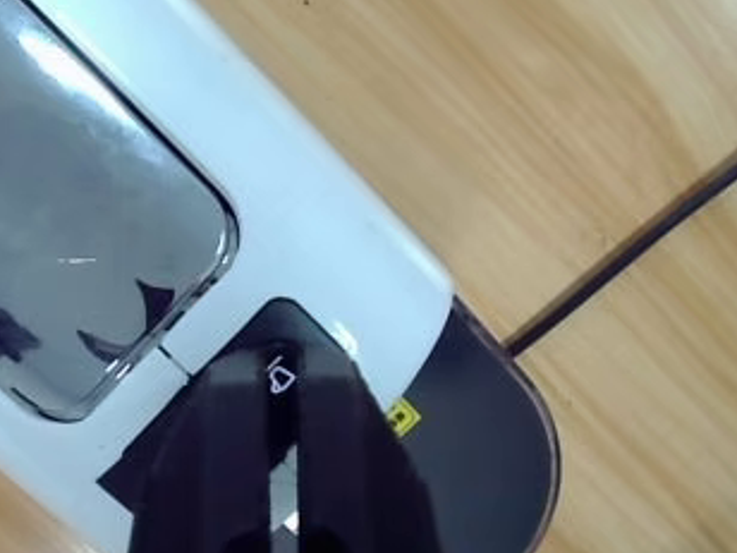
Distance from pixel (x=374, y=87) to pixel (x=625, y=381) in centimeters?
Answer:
19.0 cm.
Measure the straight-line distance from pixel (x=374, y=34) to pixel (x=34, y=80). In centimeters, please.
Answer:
24.8 cm.
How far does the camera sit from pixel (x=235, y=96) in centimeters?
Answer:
13.0 cm.
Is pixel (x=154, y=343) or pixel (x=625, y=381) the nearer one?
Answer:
Pixel (x=154, y=343).
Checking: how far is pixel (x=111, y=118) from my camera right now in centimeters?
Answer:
12.0 cm.
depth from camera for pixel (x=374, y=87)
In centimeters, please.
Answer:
34.7 cm.
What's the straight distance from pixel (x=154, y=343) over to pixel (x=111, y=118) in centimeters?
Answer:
3.8 cm.
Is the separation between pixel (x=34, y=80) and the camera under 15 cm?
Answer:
Yes.
